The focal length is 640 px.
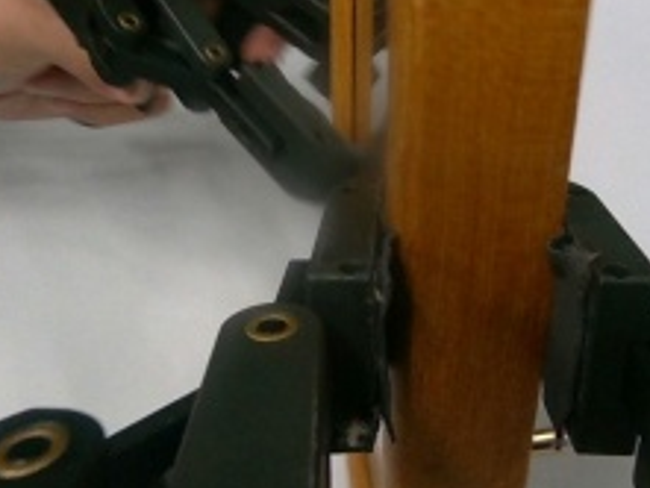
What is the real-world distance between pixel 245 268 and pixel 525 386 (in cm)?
20.0

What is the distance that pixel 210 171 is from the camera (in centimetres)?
31.3

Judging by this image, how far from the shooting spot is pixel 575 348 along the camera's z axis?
7.4cm

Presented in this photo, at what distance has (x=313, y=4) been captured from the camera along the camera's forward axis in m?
0.202

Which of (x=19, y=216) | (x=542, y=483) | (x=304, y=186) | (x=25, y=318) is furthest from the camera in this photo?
(x=19, y=216)

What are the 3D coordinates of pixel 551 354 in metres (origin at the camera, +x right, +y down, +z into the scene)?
(0.029, 0.014, 0.081)

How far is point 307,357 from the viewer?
66 mm

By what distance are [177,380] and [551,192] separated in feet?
0.651

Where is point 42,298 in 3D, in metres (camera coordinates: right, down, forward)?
(-0.114, 0.022, 0.277)

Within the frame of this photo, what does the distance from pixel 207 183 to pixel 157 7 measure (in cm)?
14.0

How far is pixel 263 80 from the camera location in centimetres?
17.1

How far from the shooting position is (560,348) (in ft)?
0.258

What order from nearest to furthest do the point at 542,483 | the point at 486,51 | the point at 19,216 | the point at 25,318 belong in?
1. the point at 486,51
2. the point at 542,483
3. the point at 25,318
4. the point at 19,216

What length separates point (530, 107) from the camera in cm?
7.0

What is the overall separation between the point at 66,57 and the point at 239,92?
91 mm

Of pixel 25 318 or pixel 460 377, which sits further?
pixel 25 318

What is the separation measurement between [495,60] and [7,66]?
225mm

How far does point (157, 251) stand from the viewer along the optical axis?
0.286 m

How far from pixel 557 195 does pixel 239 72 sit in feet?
0.384

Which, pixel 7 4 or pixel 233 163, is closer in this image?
pixel 7 4

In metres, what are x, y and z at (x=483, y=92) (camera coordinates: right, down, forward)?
(0.018, -0.017, 0.070)

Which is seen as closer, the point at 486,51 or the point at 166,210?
the point at 486,51

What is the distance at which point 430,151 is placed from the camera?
73 millimetres
